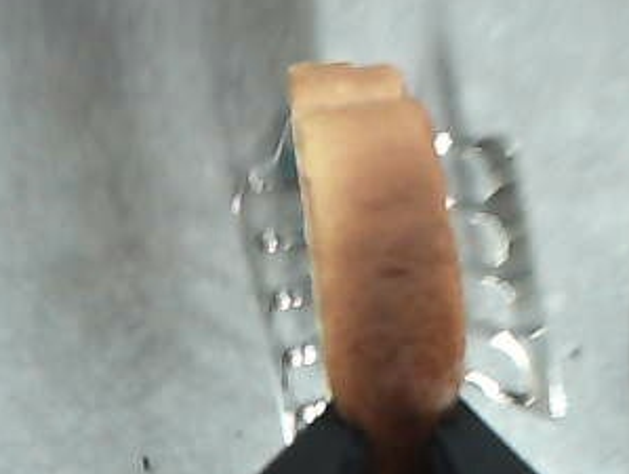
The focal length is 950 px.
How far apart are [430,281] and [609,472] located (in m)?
0.254

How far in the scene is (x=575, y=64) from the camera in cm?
31.5

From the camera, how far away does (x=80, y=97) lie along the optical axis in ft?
0.939

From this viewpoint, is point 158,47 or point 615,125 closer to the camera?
point 158,47

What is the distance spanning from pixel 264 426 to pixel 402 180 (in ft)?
0.687

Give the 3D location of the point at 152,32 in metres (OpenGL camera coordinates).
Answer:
(-0.048, 0.061, -0.288)

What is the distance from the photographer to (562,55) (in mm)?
314

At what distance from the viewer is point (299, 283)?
303mm

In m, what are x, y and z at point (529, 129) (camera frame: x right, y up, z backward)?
(0.072, 0.036, -0.314)

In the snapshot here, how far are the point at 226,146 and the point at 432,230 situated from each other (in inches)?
7.57

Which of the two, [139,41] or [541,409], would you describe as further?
[541,409]

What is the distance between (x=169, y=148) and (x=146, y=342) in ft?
0.195

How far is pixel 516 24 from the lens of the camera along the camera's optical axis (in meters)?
0.310

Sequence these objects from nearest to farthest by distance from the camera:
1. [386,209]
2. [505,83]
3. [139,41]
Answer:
[386,209] → [139,41] → [505,83]

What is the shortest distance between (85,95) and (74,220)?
3.7cm

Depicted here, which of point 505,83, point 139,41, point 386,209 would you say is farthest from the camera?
point 505,83

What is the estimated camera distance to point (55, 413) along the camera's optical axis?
294 mm

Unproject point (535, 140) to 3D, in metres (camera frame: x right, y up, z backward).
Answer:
(0.074, 0.033, -0.315)

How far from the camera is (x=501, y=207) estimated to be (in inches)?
12.42

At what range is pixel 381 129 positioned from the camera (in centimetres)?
11.3

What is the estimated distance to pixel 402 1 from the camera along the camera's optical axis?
0.990 ft

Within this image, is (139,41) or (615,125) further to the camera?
(615,125)
